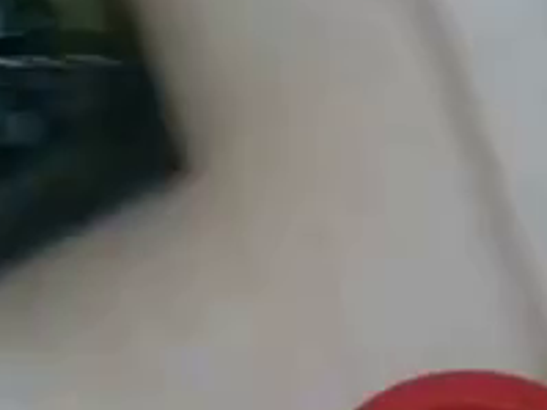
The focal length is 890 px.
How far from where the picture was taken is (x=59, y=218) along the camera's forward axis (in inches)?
8.00

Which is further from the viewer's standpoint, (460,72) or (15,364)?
(15,364)

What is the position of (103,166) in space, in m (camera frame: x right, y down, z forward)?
(-0.037, -0.008, 0.197)

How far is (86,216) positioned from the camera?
204mm

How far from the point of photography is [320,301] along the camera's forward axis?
17.9cm

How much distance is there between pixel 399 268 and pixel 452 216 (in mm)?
14

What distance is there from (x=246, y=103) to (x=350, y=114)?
24 millimetres

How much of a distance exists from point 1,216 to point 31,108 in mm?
24

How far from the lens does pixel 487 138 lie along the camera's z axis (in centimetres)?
16.9

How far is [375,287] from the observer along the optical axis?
0.174 meters

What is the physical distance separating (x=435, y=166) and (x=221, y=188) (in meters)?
0.046

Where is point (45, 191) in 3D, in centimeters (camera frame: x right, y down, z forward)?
(-5.0, -0.3, 19.6)

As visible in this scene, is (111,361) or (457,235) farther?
(111,361)

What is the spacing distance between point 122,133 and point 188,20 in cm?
2.9

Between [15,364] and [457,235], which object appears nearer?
[457,235]

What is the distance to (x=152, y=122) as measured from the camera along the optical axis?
19.8cm

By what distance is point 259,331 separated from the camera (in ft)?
0.602

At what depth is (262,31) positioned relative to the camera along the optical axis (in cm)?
19.3

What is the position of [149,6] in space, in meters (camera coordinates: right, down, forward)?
(-0.028, -0.043, 0.205)

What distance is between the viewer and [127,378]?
0.641ft

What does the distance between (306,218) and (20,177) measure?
0.064 m
